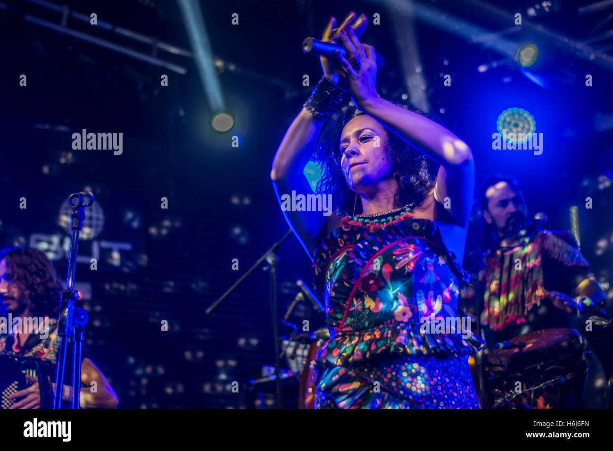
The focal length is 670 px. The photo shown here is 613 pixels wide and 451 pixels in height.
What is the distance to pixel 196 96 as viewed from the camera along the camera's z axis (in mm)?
6824

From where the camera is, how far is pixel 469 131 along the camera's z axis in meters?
6.19

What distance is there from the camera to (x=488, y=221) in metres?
5.27

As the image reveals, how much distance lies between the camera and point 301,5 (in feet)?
19.1

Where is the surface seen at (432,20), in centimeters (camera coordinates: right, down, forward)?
(107, -174, 572)

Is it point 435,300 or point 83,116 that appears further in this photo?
point 83,116

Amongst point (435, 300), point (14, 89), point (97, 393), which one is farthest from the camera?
point (14, 89)

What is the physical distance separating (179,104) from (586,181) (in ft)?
13.0

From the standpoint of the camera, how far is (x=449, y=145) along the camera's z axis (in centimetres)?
175

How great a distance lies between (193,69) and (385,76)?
1.89 m

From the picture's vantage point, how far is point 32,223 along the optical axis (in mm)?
6184

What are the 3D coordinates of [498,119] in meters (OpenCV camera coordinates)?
(1.75, -0.97, 6.14)

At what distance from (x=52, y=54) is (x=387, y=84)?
303cm

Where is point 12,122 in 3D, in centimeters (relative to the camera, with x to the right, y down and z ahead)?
(-273, -95, 626)

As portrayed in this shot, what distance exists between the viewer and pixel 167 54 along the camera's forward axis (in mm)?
6422

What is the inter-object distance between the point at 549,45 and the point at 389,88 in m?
1.44

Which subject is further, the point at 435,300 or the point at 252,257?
the point at 252,257

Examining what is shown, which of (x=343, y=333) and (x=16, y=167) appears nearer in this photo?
(x=343, y=333)

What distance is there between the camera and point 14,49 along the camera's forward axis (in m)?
5.91

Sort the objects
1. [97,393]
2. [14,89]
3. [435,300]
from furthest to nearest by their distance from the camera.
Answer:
[14,89] → [97,393] → [435,300]

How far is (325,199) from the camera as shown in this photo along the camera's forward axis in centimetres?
223

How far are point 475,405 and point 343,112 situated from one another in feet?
3.24

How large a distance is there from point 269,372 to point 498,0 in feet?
12.0
